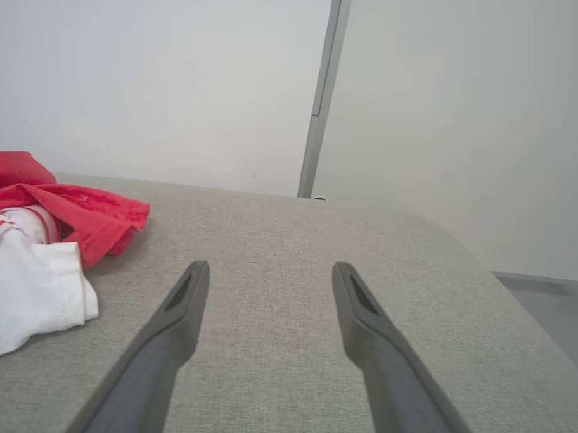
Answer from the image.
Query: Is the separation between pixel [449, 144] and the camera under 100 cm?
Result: yes
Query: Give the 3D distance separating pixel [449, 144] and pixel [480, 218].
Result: 22.0 cm
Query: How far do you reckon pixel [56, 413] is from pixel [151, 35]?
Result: 56.7 cm
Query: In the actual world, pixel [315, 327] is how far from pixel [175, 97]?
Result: 50.8 cm
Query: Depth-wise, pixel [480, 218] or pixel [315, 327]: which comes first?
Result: pixel [315, 327]
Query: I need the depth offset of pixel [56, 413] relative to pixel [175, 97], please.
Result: -40.6 cm
